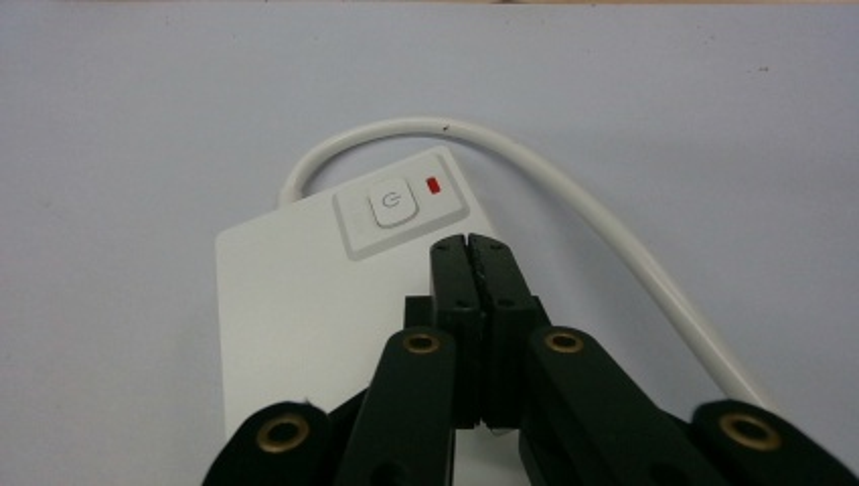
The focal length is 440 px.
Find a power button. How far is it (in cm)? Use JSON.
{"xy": [392, 199], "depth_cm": 13.6}
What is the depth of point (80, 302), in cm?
17.5
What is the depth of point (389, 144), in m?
0.19
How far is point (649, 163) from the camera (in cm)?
15.8
